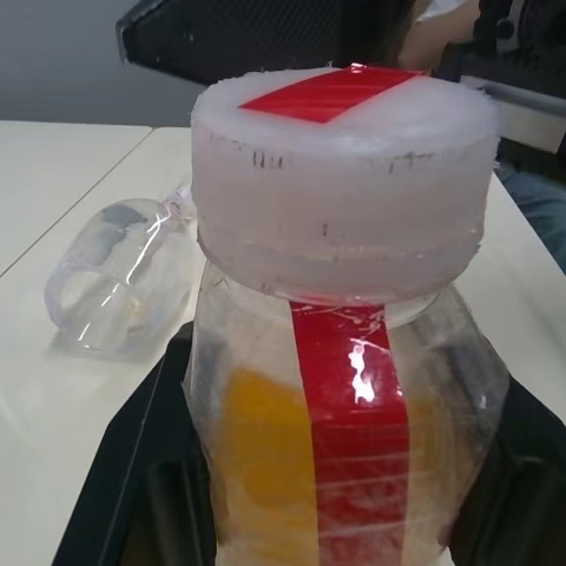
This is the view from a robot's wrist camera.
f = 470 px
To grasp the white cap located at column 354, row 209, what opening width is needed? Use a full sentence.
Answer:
The white cap located at column 354, row 209 is roughly 24 millimetres across.
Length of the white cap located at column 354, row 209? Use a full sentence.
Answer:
Judging from the image, the white cap located at column 354, row 209 is about 38 millimetres long.
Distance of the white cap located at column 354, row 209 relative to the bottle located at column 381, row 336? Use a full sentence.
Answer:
A straight line from the bottle located at column 381, row 336 to the white cap located at column 354, row 209 would be 17 millimetres long.
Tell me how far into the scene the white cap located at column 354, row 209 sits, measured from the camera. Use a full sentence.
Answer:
The camera sees the white cap located at column 354, row 209 at a depth of 53 millimetres.
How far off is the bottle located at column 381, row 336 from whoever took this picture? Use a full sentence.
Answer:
In camera coordinates, the bottle located at column 381, row 336 has a depth of 58 millimetres.
